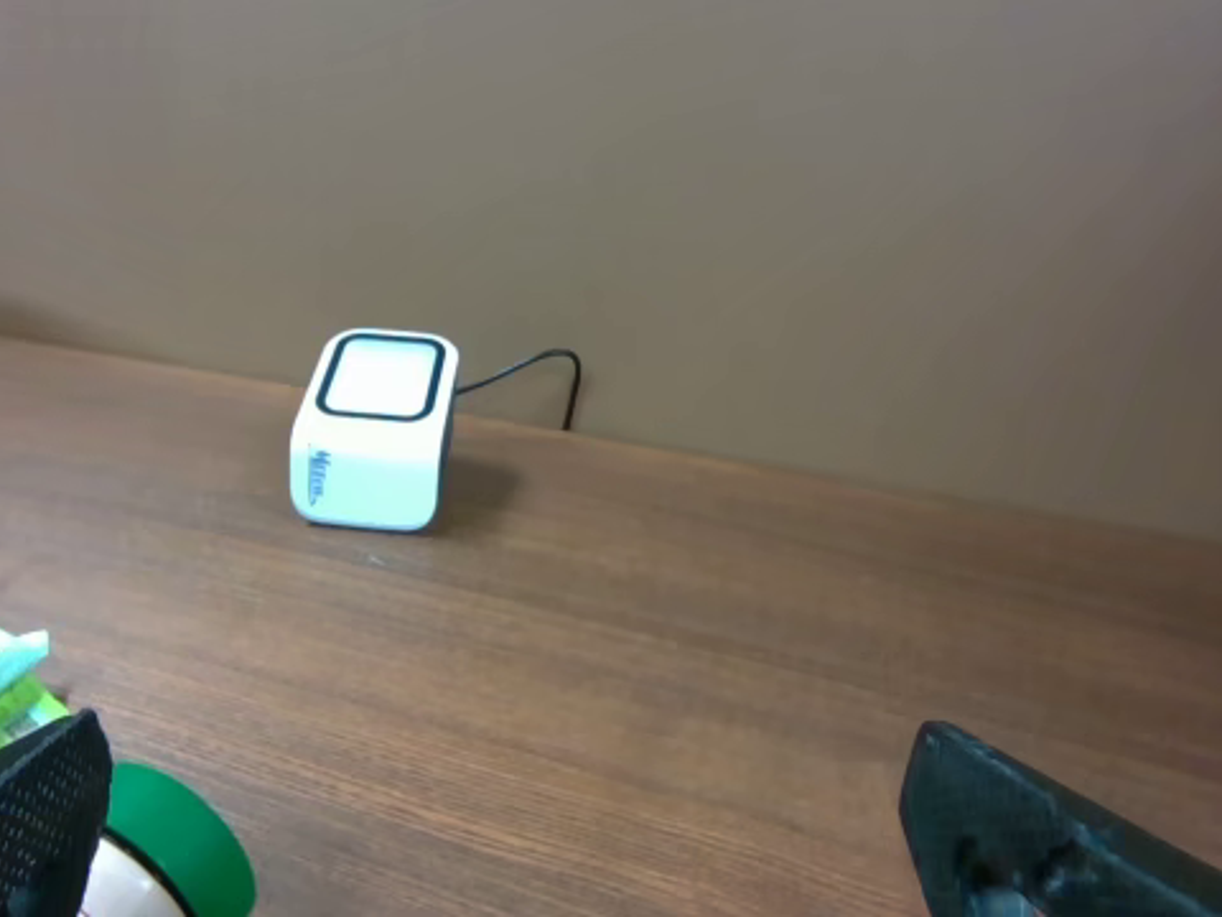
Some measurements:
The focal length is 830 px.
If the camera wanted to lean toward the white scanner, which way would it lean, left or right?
left
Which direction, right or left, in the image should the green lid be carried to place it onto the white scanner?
right
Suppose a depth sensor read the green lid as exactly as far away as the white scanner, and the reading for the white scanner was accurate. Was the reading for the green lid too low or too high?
too high
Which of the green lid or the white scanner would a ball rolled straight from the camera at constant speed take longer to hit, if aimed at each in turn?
the white scanner
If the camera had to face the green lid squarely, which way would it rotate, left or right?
left
